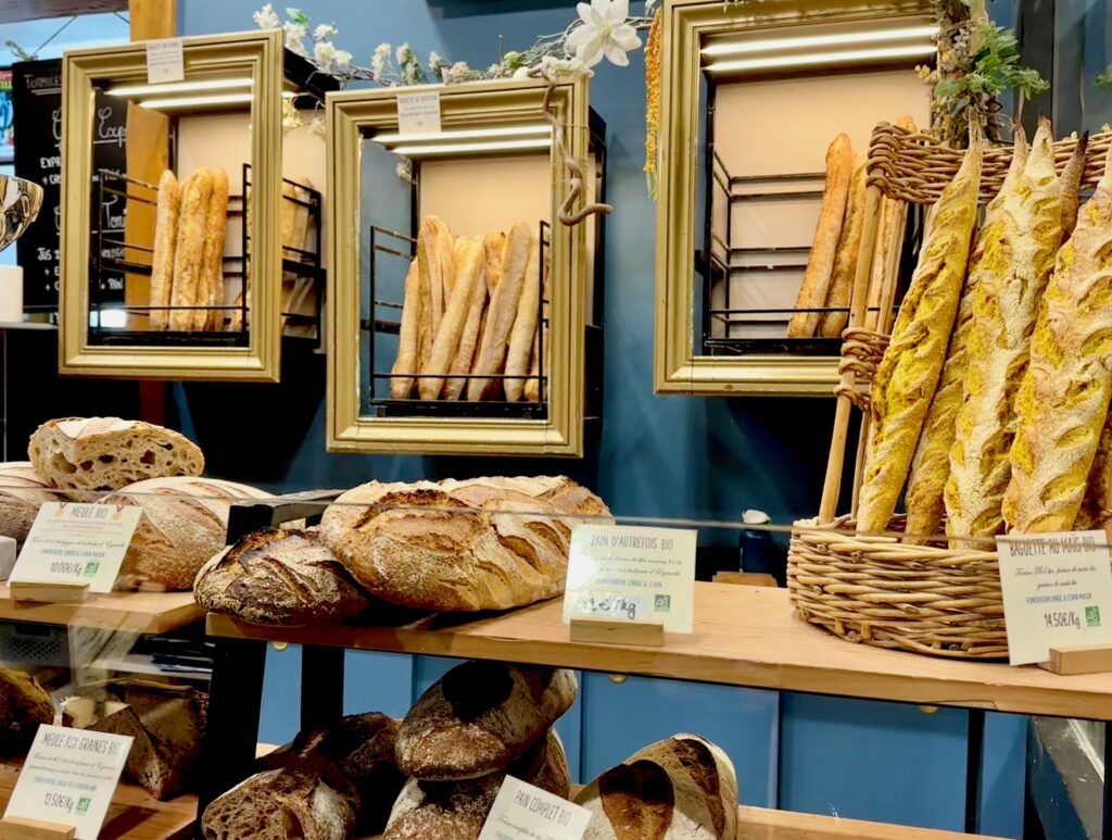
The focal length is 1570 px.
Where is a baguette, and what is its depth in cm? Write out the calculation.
Position in the image: (1002, 338)
Opposite edges: (962, 546), (1046, 122)
Size in pixels = sqrt((1046 - 962)^2 + (546 - 122)^2) = 432 px
True size: about 45.8 cm
Distance from the camera = focal length * true size / size in pixels = 1570 * 45.8 / 432 = 166.4 cm
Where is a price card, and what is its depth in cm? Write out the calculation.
Position in the image: (77, 544)
Opposite edges: (12, 569), (138, 523)
Size in pixels = sqrt((138 - 12)^2 + (569 - 523)^2) = 134 px
True size: about 15.2 cm
Distance from the camera = focal length * true size / size in pixels = 1570 * 15.2 / 134 = 178.1 cm
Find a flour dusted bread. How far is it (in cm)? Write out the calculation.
Position in the image: (918, 348)
Opposite edges: (868, 528), (977, 141)
Size in pixels = sqrt((977 - 868)^2 + (528 - 141)^2) = 402 px
True size: about 44.1 cm
Distance from the camera = focal length * true size / size in pixels = 1570 * 44.1 / 402 = 172.2 cm
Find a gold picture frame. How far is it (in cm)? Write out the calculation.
Position in the image: (353, 274)
Opposite edges: (453, 87), (456, 451)
Size in pixels = sqrt((456 - 453)^2 + (451 - 87)^2) = 364 px
True size: about 73.0 cm
Distance from the camera = focal length * true size / size in pixels = 1570 * 73.0 / 364 = 314.9 cm
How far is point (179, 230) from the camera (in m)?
3.331
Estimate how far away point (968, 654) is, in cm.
152.4
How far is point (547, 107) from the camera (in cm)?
308.5
